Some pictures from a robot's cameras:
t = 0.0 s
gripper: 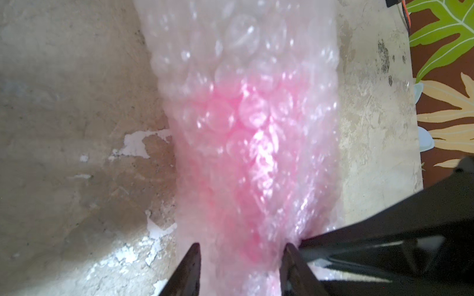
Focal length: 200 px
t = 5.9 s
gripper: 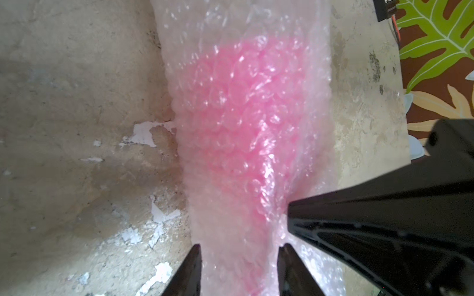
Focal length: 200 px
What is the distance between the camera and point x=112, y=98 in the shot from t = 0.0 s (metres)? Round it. Approximately 0.12 metres.
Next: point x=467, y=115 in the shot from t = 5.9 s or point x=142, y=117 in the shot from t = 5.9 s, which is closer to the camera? Point x=142, y=117 in the shot from t = 5.9 s.
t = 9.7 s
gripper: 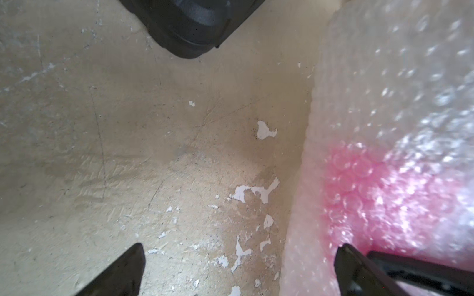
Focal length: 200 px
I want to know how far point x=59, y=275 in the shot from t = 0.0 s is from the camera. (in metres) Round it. Approximately 0.11 metres.
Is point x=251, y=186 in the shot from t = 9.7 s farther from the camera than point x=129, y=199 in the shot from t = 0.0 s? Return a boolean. True
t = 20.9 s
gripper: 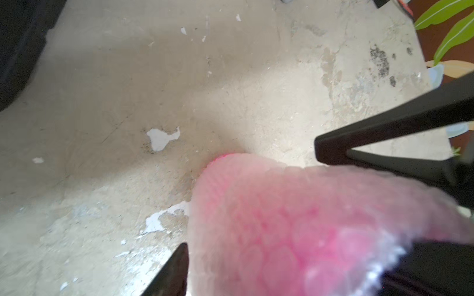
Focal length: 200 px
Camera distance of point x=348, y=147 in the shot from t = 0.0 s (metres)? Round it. Approximately 0.27 metres.
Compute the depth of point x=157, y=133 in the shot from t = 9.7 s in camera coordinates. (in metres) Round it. Approximately 0.18 metres.
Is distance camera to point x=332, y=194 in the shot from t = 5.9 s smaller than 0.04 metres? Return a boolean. False
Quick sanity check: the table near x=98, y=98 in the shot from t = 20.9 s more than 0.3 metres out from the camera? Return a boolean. False
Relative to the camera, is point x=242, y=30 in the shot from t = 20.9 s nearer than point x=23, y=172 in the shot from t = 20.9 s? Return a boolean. False
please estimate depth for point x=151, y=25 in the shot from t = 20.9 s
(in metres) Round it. Approximately 0.20 metres.
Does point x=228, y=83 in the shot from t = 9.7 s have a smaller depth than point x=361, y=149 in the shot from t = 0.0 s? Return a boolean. True
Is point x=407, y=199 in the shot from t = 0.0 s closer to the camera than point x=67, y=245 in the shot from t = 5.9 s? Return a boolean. True
